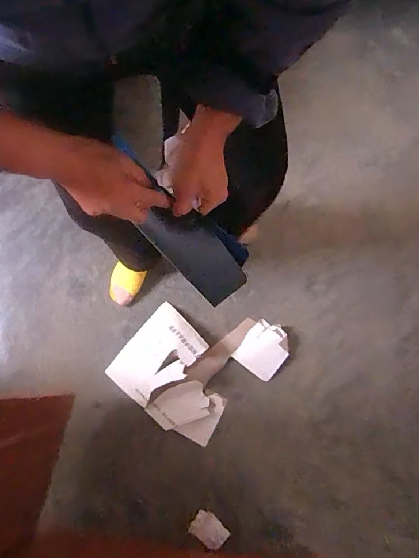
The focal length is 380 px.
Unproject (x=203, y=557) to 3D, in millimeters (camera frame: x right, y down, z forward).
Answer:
(-14, 656, 884)

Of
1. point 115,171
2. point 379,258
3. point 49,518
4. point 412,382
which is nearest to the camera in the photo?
point 115,171

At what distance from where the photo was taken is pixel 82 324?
1.055 meters

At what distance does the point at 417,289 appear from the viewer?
1108mm

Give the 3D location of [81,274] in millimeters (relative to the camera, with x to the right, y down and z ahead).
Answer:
(-371, -14, 1088)

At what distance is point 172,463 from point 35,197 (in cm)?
86.1

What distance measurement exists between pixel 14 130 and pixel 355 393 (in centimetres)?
99.0

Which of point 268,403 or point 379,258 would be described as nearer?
point 268,403

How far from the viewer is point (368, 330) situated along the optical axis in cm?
105.9

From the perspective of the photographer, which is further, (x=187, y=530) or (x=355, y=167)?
(x=355, y=167)

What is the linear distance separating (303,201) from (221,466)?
2.615 feet

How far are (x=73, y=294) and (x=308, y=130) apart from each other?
0.852 meters

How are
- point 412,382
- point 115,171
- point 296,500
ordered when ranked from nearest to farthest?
point 115,171 < point 296,500 < point 412,382

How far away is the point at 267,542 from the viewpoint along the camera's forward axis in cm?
90.2

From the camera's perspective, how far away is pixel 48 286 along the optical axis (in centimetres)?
108.9

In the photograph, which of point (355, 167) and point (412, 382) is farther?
point (355, 167)

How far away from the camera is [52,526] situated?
33.21 inches

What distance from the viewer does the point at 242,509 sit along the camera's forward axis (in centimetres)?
92.5

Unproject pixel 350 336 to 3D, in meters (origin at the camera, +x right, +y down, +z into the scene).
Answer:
(0.396, 0.161, 1.052)

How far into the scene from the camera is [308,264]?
1.115 metres

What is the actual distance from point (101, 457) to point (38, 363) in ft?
0.993

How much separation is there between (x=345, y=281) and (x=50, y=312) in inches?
33.68

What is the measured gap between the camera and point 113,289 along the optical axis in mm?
1058
